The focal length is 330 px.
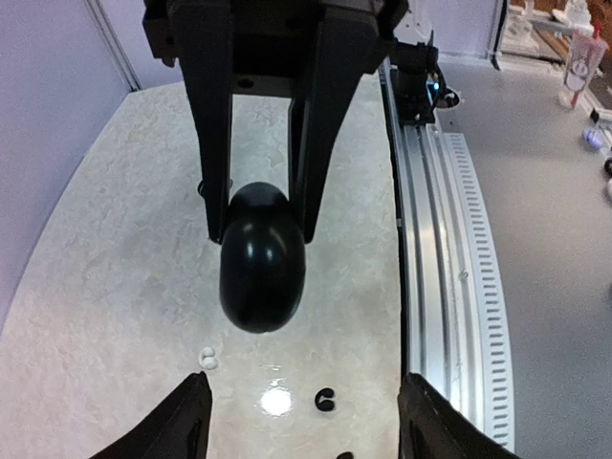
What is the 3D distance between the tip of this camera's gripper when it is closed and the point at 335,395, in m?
0.28

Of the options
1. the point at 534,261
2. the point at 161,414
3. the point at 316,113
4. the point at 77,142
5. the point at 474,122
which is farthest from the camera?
the point at 77,142

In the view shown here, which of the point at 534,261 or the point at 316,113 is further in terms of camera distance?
the point at 534,261

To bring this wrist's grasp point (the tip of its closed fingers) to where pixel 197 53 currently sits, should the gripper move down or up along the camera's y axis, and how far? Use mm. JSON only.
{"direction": "up", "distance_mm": 105}

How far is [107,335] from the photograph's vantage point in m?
0.40

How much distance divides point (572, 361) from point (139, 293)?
1.993 ft

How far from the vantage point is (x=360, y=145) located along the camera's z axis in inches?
21.23

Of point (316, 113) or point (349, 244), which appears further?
point (349, 244)

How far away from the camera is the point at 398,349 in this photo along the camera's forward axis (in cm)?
34.7

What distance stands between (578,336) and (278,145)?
22.13 inches

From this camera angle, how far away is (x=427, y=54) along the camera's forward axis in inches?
18.74

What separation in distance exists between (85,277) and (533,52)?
4.013ft

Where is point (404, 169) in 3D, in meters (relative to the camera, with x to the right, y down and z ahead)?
(0.160, -0.088, 0.497)

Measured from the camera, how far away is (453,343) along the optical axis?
1.112 ft

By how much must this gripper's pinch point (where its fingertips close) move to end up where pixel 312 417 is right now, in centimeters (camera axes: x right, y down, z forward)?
(1.0, 16.0, 22.5)

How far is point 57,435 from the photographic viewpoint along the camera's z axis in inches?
12.37

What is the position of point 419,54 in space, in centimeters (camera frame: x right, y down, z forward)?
(19.8, -29.2, 48.0)

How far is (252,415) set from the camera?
32.6 centimetres

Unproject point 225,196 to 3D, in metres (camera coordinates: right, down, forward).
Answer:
(-0.025, -0.009, 0.101)

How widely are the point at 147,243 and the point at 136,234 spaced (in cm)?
3.6

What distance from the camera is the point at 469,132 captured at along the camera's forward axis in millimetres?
528

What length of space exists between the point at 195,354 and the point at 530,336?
424 millimetres

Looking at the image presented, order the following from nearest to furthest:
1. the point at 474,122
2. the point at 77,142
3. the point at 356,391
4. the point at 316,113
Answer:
the point at 316,113
the point at 356,391
the point at 474,122
the point at 77,142

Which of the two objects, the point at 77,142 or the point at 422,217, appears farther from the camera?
the point at 77,142

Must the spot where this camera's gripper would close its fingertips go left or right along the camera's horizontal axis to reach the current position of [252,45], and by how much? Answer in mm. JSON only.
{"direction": "left", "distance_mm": 20}

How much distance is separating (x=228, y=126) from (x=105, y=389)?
0.44 metres

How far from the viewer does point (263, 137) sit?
589 millimetres
